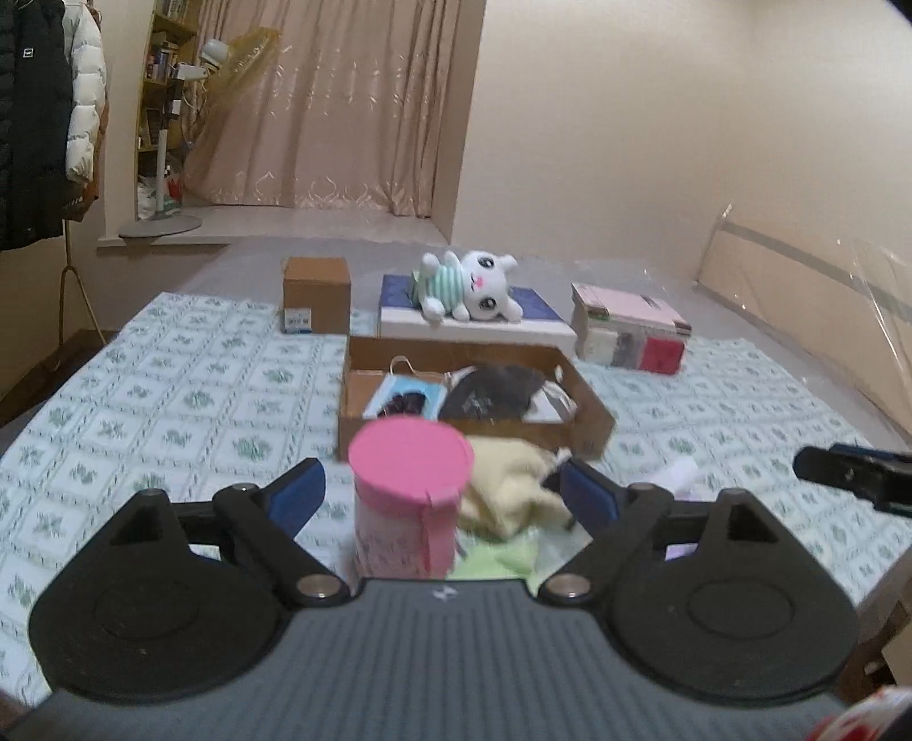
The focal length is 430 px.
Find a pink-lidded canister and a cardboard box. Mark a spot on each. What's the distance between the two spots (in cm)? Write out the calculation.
Pink-lidded canister: at (410, 464), depth ~ 29.0 cm
Cardboard box: at (318, 284), depth ~ 70.1 cm
Gap in the image plane ~ 28.0 cm
Depth gap = 70.1 - 29.0 = 41.1 cm
Distance = sqrt(gap in the image plane**2 + depth gap**2) = sqrt(28.0**2 + 41.1**2) = 49.7 cm
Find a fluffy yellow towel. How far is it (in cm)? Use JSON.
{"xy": [505, 497], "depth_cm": 37.4}
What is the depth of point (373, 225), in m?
1.794
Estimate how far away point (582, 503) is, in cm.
11.6
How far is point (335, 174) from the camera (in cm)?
201.5
